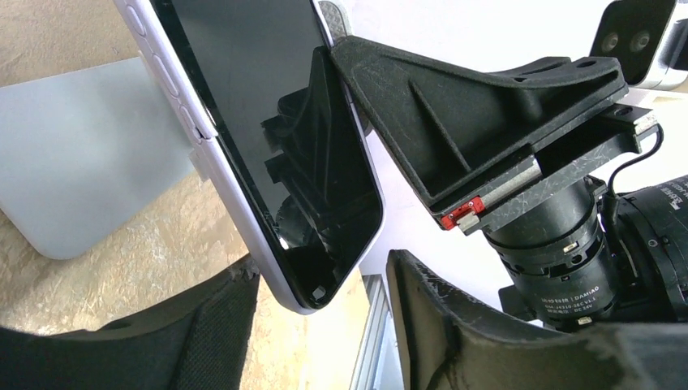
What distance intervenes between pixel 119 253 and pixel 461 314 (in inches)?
6.40

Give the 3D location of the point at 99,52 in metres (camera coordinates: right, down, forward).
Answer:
(-0.123, -0.072, 0.169)

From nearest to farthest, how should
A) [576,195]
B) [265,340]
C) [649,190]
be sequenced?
[576,195]
[649,190]
[265,340]

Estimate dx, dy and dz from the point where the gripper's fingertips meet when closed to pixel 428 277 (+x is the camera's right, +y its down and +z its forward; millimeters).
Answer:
(33, 0, -36)

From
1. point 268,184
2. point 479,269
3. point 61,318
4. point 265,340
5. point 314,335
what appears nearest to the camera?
point 268,184

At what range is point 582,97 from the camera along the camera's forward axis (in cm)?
14.5

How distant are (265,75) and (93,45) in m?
0.112

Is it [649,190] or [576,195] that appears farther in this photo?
[649,190]

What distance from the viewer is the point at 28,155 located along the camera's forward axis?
0.136 m

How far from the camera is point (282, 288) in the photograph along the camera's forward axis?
4.89 inches

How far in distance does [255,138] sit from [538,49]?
386mm

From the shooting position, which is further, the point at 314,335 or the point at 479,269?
the point at 479,269

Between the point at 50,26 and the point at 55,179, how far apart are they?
67 millimetres

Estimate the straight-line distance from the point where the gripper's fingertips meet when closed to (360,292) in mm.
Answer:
378

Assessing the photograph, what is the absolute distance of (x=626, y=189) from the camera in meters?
0.426

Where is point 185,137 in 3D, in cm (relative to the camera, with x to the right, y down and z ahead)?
(-10.2, -3.8, 21.5)

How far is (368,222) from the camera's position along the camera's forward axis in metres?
0.165

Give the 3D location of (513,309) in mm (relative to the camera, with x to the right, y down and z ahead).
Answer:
(109, 74, 229)

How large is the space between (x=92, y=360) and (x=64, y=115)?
0.145 m

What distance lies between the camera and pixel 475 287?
0.553m

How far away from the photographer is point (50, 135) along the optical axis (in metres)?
0.144

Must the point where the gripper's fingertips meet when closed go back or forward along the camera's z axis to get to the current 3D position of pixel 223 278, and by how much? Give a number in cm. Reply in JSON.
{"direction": "back", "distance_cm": 3.9}

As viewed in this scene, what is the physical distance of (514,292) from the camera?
9.22 inches

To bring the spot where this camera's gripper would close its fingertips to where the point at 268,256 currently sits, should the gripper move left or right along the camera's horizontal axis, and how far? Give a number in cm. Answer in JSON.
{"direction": "left", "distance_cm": 2.0}

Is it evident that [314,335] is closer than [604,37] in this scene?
No

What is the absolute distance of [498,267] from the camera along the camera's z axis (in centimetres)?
52.5

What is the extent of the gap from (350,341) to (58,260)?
36.2 centimetres
